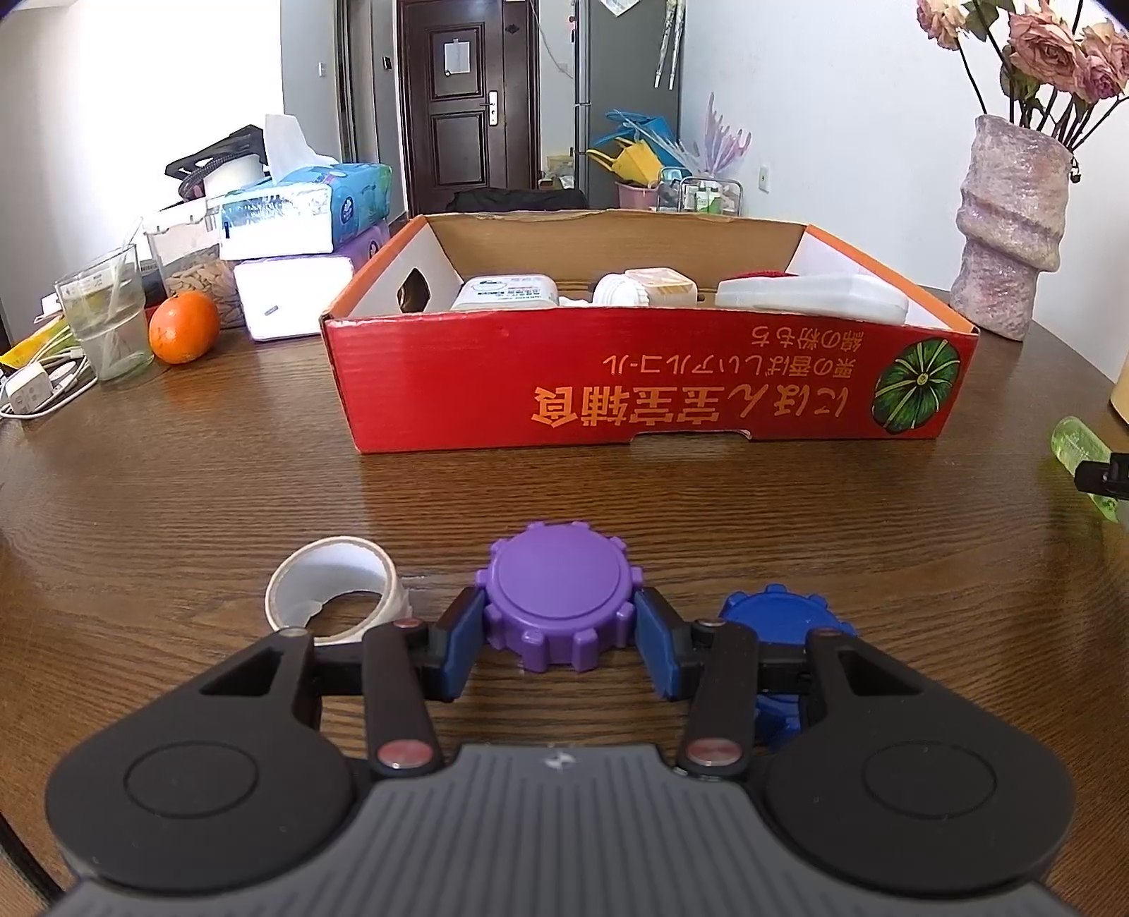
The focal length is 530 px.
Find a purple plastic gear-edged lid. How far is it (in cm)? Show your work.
Location: (561, 596)
Edge pixels: (487, 596), (632, 596)
Span in pixels = 632 - 487 = 145 px
Physical span ~ 4.0 cm
Distance from the camera = focal length * physical span / span in pixels = 530 * 4.0 / 145 = 14.6 cm
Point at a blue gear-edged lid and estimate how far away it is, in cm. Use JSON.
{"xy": [780, 621], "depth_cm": 14.4}
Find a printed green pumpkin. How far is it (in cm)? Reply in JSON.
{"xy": [916, 387], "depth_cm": 22.5}
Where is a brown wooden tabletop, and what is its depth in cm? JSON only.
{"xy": [212, 494], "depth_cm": 21.5}
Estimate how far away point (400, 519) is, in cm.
20.5
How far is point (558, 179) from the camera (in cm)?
364.0
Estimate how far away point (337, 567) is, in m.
0.162
